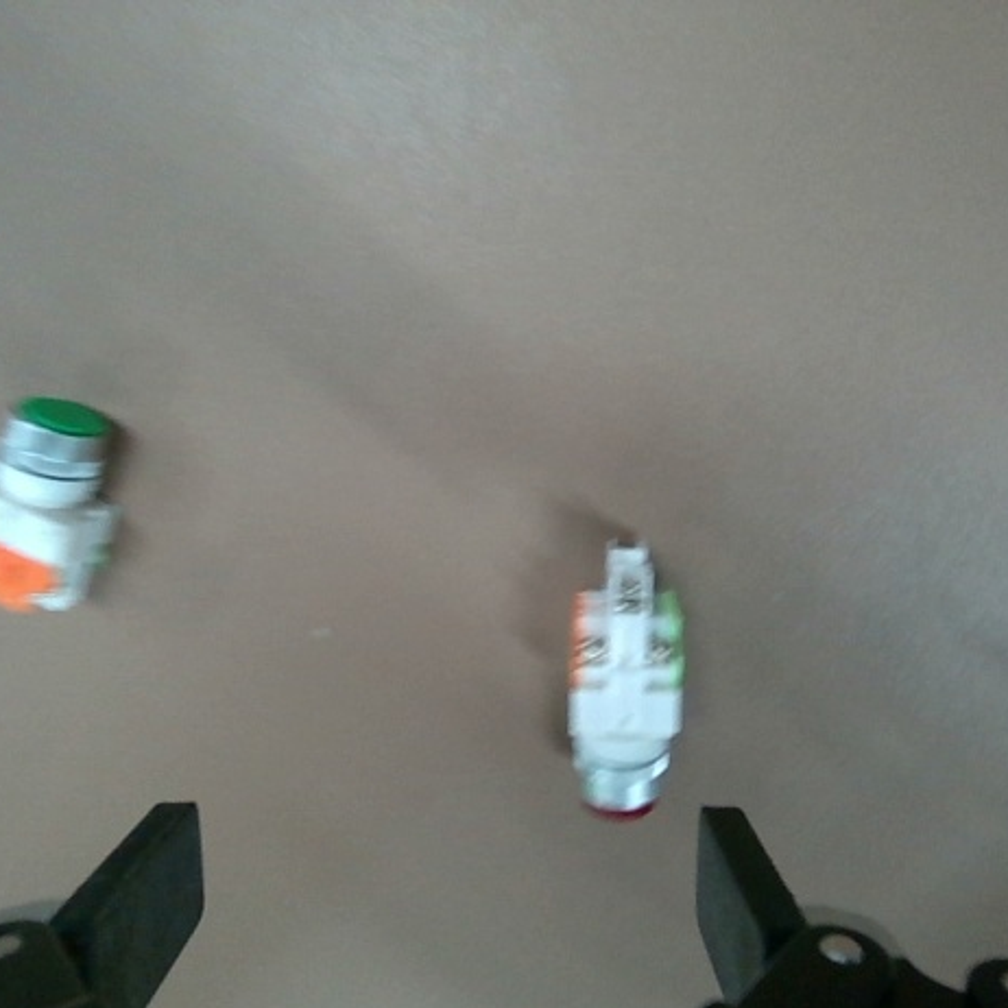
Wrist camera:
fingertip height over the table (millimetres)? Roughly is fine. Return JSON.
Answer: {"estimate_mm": 120}
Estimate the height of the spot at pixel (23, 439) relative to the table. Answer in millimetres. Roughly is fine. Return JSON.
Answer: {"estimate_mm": 26}
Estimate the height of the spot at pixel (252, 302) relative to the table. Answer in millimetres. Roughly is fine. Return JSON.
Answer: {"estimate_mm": 0}
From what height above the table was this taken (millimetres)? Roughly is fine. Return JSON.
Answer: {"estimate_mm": 257}
